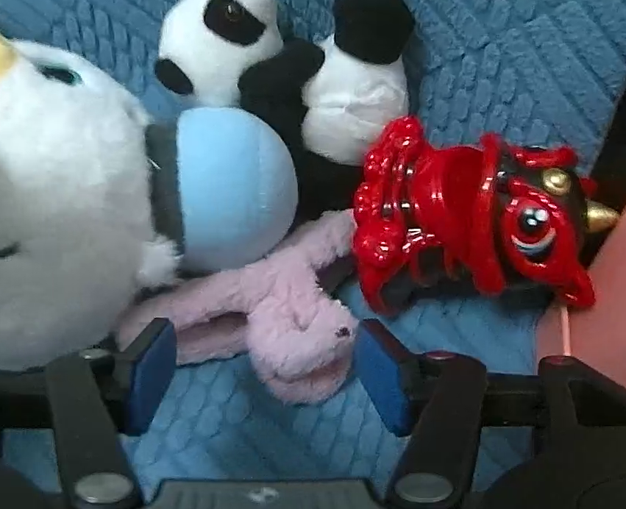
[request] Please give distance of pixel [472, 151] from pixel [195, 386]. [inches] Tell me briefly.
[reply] ~5.3 in
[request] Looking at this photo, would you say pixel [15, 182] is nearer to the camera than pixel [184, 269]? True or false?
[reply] true
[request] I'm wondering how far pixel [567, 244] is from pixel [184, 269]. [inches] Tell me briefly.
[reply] ~5.1 in
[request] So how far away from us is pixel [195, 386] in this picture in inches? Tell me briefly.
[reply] Approximately 8.1 in.
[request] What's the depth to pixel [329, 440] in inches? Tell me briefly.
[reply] Approximately 7.5 in.
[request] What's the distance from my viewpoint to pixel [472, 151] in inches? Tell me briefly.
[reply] That's 7.0 in.
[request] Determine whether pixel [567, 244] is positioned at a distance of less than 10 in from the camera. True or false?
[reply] true
